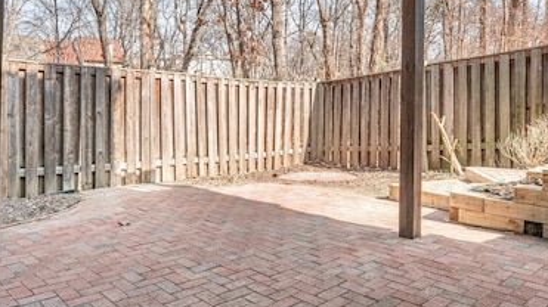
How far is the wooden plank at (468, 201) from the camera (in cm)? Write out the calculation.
Opposite edges: (449, 199), (484, 203)
True size ~ 35.9 cm
Apparent size = sqrt((484 - 449)**2 + (203 - 199)**2) = 35 px
Focal length ~ 430 px
Depth = focal length * true size / apparent size = 430 * 35.9 / 35 = 441.1 cm
